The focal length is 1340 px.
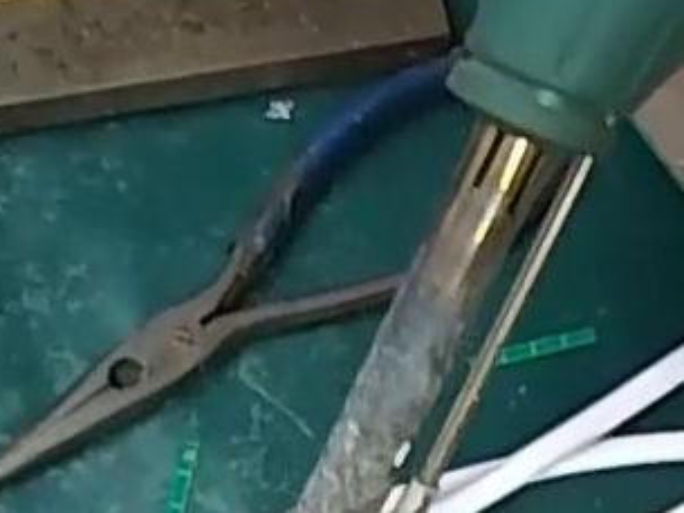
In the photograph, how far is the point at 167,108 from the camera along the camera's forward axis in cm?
32.6

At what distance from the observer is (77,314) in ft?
1.00

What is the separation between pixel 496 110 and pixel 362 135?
11.4 cm

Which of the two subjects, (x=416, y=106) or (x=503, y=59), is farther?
(x=416, y=106)

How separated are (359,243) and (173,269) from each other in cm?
4.4

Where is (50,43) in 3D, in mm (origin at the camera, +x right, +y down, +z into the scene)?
(-70, -51, 318)

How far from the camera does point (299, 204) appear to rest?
1.020ft

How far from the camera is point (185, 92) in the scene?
32.4 centimetres

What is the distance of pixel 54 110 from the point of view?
0.32m

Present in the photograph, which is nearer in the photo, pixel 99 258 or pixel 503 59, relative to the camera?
pixel 503 59

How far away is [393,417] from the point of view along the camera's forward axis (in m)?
0.22

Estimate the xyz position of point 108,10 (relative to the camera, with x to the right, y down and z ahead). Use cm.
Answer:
(-5.7, -6.0, 31.9)

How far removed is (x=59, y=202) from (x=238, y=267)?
0.05m

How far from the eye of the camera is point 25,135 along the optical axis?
0.33m

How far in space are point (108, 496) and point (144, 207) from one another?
7.0 cm

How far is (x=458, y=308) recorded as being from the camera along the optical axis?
0.700 feet

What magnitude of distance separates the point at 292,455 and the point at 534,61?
0.12m

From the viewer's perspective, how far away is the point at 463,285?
0.21 meters

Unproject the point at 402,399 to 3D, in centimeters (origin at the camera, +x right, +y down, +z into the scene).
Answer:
(1.0, 2.3, 21.6)

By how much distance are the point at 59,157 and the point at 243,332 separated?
67 millimetres
